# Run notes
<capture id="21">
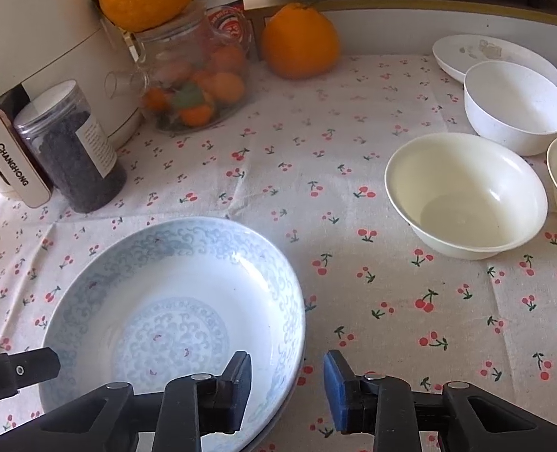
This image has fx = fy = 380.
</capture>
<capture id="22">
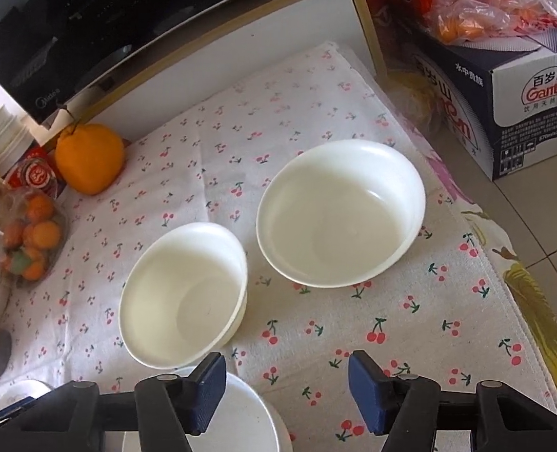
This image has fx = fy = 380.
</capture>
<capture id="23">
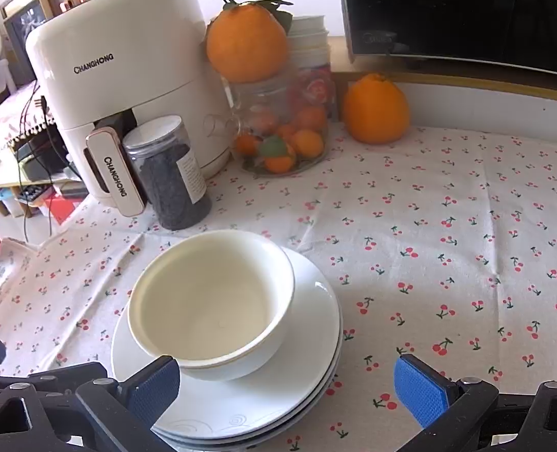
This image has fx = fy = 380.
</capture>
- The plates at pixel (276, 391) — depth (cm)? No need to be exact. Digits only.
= 24
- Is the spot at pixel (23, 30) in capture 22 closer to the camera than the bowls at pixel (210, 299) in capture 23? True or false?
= False
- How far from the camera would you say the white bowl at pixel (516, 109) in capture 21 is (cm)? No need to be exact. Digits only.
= 34
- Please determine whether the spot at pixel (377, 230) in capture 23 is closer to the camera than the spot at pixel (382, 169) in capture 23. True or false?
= True
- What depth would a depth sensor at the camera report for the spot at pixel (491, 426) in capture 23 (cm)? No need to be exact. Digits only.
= 7
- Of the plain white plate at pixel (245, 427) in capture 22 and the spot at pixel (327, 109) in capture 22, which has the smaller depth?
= plain white plate at pixel (245, 427) in capture 22
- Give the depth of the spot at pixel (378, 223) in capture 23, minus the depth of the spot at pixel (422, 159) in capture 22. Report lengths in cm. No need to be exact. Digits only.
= 10
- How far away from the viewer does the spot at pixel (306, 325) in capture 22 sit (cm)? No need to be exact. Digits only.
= 26
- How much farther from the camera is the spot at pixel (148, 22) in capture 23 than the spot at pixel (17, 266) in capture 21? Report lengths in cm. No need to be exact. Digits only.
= 5
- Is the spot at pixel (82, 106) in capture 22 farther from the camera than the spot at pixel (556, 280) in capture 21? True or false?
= True
